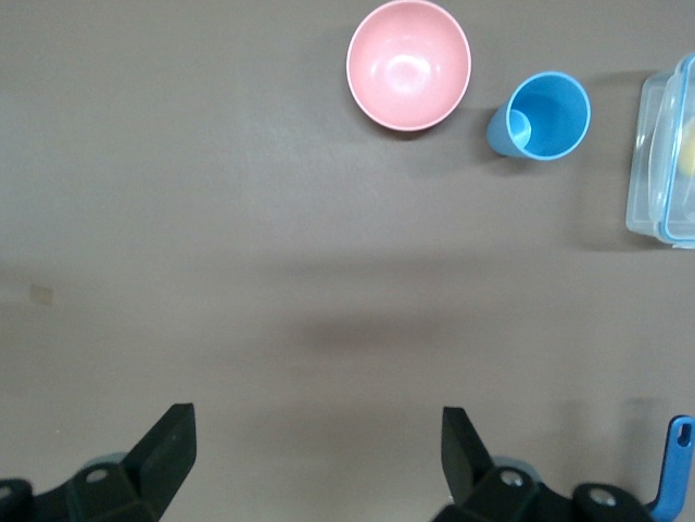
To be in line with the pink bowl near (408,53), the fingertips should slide 8 cm right.
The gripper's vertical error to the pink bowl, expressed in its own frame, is 26 cm up.
